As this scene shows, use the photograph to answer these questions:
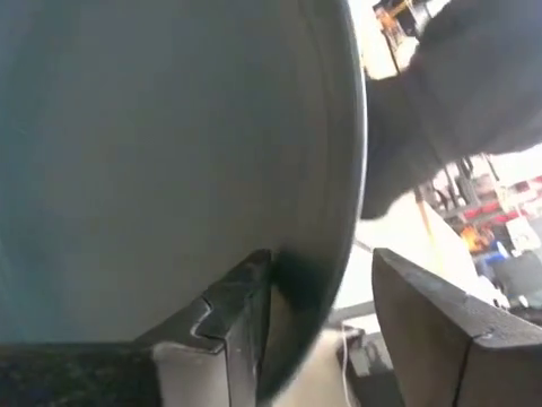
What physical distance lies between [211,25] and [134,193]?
6.5 centimetres

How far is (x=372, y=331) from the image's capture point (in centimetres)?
211.6

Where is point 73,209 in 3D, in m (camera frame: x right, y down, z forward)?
(-0.077, 0.002, 0.149)

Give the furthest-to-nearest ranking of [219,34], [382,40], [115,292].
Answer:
[382,40] > [115,292] > [219,34]

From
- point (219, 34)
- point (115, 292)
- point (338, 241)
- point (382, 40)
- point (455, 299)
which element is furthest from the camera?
point (382, 40)

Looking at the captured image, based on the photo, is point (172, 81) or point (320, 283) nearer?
point (320, 283)

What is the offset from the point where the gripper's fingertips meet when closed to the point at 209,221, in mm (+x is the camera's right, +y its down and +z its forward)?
(-39, -12, 18)

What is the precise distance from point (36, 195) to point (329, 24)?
0.429 feet

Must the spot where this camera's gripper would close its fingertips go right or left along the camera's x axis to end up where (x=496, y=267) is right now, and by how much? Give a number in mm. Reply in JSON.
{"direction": "right", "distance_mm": 2621}

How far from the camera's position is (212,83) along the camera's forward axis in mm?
122

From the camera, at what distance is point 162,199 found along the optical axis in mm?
134

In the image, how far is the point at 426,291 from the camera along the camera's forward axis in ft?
0.244

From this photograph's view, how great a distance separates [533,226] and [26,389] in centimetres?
493.3

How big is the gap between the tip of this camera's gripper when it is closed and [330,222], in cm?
1.7

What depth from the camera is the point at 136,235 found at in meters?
0.138

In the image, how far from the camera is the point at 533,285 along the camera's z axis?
3.794m

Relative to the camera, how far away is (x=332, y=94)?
0.317ft

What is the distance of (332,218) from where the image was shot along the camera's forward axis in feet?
0.315

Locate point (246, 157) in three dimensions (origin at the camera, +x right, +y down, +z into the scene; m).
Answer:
(-0.008, -0.015, 0.119)

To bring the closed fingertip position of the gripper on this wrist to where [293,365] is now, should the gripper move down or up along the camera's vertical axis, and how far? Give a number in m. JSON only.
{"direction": "down", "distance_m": 0.025}

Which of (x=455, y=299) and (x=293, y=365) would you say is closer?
(x=455, y=299)

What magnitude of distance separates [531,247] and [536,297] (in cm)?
56.0

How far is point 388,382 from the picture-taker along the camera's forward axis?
6.160 feet

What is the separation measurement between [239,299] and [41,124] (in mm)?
124

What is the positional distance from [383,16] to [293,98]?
3.752m

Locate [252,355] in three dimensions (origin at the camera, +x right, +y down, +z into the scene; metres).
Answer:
(-0.004, 0.034, 0.084)

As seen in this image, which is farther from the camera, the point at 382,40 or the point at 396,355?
the point at 382,40
